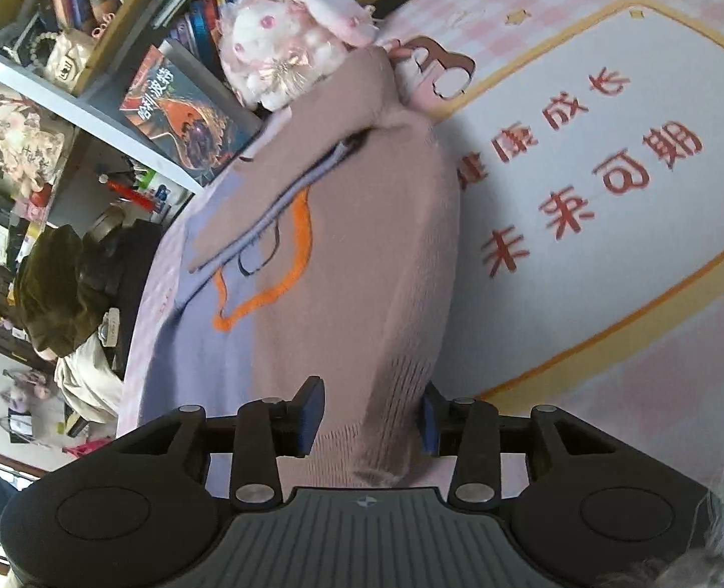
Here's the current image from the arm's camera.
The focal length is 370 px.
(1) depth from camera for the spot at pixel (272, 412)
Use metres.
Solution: The estimated depth of the spot at pixel (272, 412) from the camera is 0.095 metres.
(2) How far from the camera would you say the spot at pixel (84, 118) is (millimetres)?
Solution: In this image, the depth of the spot at pixel (84, 118) is roughly 466 millimetres.
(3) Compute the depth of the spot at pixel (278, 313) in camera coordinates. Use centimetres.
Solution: The z-distance from the camera to the spot at pixel (278, 313) is 24.6 centimetres.
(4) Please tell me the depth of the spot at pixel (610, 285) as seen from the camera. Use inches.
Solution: Looking through the camera, the spot at pixel (610, 285) is about 5.1 inches away.
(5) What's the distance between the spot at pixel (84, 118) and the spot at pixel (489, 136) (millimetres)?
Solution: A straight line from the spot at pixel (84, 118) to the spot at pixel (489, 136) would be 655 millimetres long.
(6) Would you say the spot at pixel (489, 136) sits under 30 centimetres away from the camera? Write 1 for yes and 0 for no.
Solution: 1
